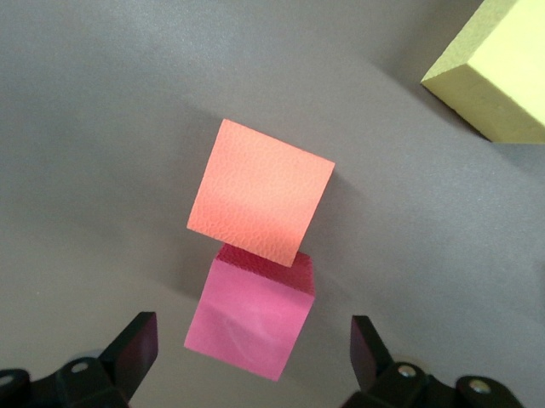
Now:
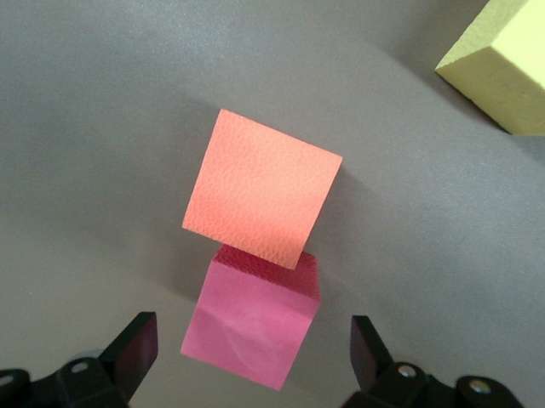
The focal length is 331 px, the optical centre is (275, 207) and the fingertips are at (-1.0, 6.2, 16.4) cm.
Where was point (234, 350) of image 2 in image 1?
[235, 343]
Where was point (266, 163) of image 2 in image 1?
[264, 168]
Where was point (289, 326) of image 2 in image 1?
[287, 321]
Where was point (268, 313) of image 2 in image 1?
[267, 309]
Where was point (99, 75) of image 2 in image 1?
[106, 85]
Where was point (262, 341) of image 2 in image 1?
[261, 334]
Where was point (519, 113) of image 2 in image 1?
[497, 123]
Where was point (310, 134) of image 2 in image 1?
[305, 142]
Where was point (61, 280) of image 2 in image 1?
[65, 279]
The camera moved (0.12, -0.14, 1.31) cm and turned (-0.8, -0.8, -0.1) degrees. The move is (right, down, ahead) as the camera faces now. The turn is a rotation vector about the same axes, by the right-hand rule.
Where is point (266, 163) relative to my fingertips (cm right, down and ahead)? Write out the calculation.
Match in image 1: (264, 168)
Lens distortion: small
Without the rotation = (264, 168) rotated by (0.8, 0.8, 0.1) degrees = (269, 163)
Disparity in x = 269 - 266 = 3 px, too small to triangulate
Depth ≈ 15.1 cm
Right of the camera = (x - centre x) × depth / focal length = (266 - 275) × 15.1 / 331 = -0.4 cm
Down from the camera = (y - centre y) × depth / focal length = (163 - 207) × 15.1 / 331 = -2.0 cm
From the fingertips = (right, down, depth) - fingertips = (-0.4, -2.0, 15.1) - (-1.0, 6.2, 16.4) = (0.6, -8.2, -1.3) cm
Between the fingers? no
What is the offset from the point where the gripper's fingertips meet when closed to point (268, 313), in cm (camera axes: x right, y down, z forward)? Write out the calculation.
Match in image 1: (267, 309)
Lens distortion: small
Without the rotation = (267, 309) rotated by (0.8, 0.8, 0.1) degrees = (271, 304)
Disparity in y = 304 - 313 = -9 px, too small to triangulate
Depth ≈ 17.0 cm
Right of the camera = (x - centre x) × depth / focal length = (268 - 275) × 17.0 / 331 = -0.4 cm
Down from the camera = (y - centre y) × depth / focal length = (313 - 207) × 17.0 / 331 = 5.4 cm
From the fingertips = (right, down, depth) - fingertips = (-0.4, 5.4, 17.0) - (-1.0, 6.2, 16.4) = (0.6, -0.8, 0.6) cm
Between the fingers? maybe
